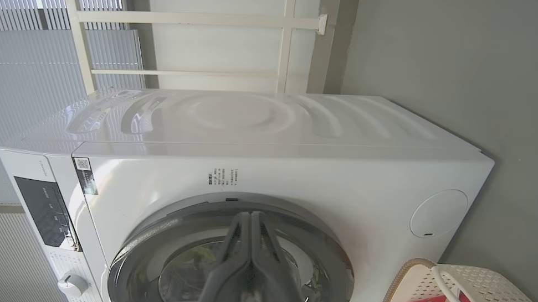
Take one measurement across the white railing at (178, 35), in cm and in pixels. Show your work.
True span ≈ 75.8 cm
Opposite edges: (73, 35), (291, 35)
Span in the image = 291 - 73 = 218 px
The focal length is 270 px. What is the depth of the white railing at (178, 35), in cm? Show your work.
Distance = focal length · true span / span in the image = 270 · 75.8 / 218 = 93.9 cm
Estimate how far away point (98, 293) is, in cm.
55.4
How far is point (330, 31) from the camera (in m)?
0.919
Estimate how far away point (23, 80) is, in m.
1.053
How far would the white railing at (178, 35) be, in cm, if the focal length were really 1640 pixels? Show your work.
Distance = focal length · true span / span in the image = 1640 · 75.8 / 218 = 570.2 cm
